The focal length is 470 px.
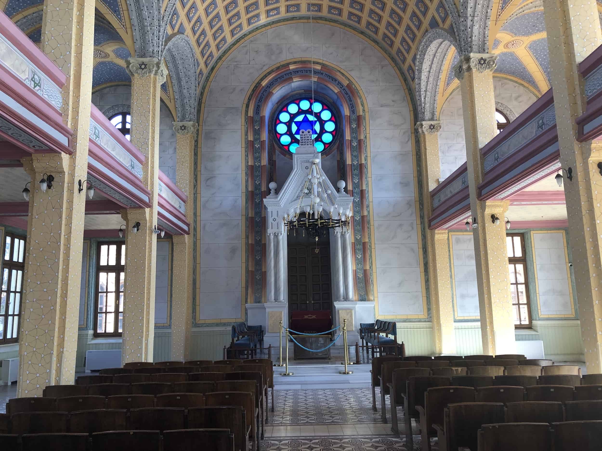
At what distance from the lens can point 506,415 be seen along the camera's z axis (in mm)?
3889

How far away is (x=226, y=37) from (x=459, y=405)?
15.3m

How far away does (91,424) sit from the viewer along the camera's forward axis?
394 centimetres

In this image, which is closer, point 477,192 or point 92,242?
point 477,192

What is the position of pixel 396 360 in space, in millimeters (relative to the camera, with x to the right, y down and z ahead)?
(1614, 2279, 7988)

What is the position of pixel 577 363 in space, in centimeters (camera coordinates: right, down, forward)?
(868, 432, 1484)

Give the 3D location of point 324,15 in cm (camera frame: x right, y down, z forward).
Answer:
(84, -753, 1698)

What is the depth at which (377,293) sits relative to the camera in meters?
15.6

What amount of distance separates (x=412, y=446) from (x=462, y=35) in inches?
379

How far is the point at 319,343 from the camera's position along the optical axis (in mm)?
14602

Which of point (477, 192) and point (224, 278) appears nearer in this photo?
point (477, 192)

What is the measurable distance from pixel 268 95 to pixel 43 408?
546 inches

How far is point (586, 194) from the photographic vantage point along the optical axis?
6891mm

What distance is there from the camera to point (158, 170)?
11586 millimetres

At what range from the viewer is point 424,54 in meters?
14.9

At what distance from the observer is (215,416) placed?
4.05 m

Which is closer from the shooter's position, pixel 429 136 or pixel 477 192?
pixel 477 192

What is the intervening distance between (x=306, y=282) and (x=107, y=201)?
784 cm

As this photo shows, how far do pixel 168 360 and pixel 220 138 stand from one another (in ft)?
25.4

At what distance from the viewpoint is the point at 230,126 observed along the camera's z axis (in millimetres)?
16578

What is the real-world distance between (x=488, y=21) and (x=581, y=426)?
32.7ft
